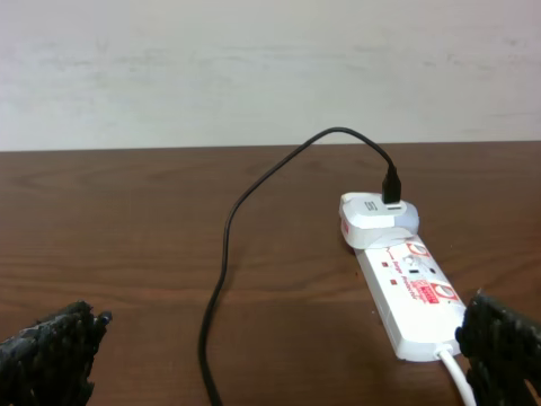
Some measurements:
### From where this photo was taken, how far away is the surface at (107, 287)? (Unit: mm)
344 millimeters

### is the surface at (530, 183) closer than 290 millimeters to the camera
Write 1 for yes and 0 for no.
0

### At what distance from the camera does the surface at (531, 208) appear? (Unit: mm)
449 millimeters

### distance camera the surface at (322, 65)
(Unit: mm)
562 millimeters

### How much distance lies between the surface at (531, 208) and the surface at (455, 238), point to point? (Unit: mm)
132 millimeters

